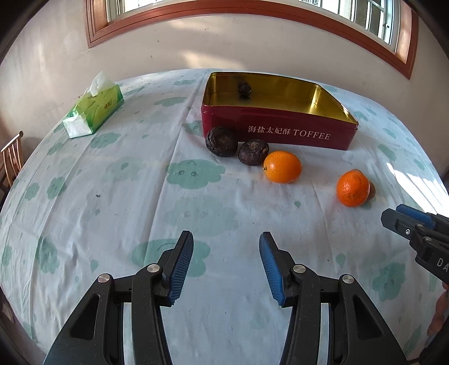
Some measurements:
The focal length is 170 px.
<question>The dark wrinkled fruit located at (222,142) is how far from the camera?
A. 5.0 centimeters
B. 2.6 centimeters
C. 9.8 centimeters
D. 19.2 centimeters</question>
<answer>D</answer>
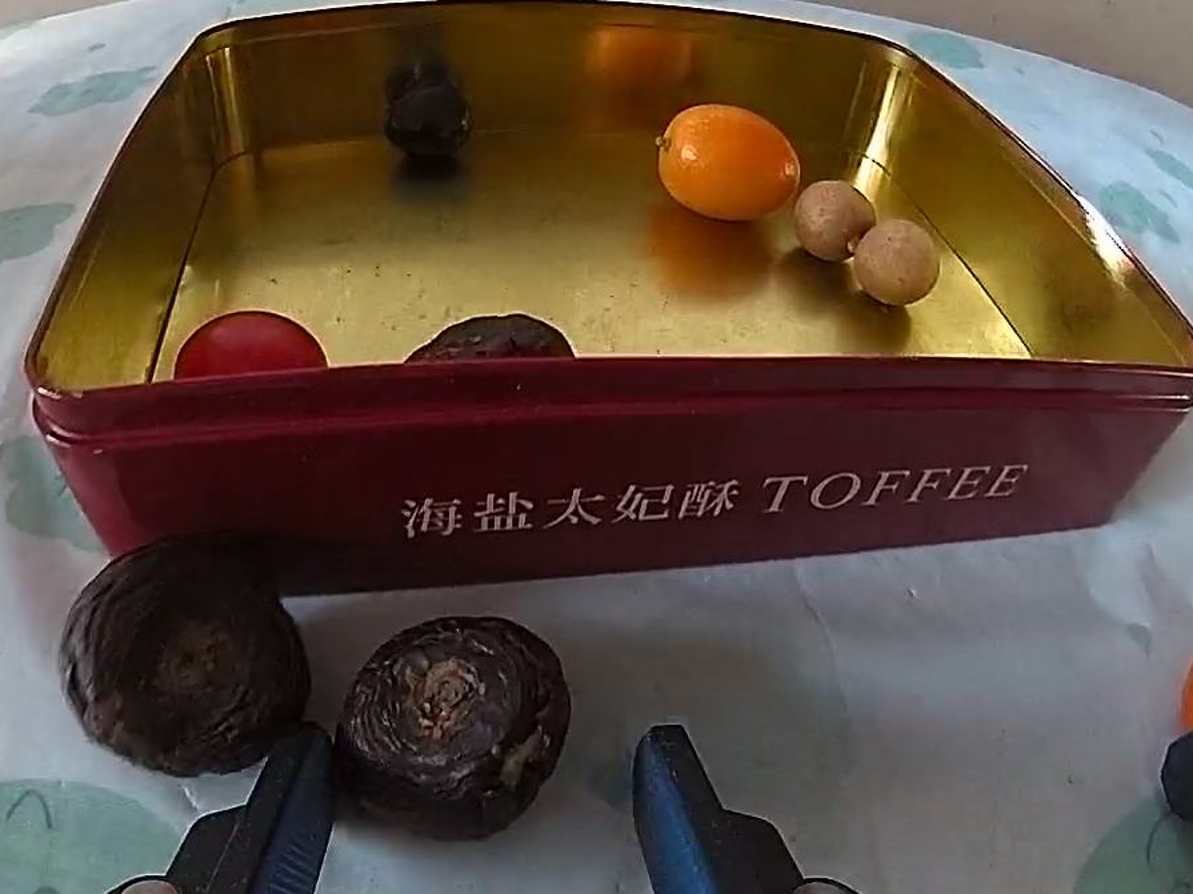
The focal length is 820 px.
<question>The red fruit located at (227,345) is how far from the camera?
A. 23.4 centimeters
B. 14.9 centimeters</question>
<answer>B</answer>
